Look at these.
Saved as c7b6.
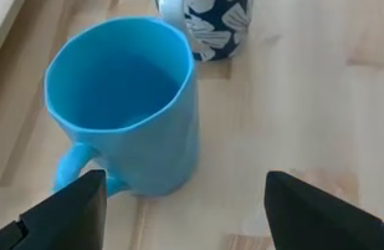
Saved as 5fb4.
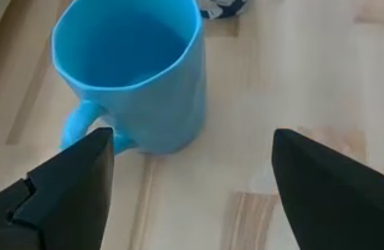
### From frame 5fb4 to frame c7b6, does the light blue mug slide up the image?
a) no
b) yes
a) no

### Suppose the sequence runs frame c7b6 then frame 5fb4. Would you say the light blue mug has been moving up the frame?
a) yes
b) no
a) yes

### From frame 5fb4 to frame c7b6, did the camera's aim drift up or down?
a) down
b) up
b) up

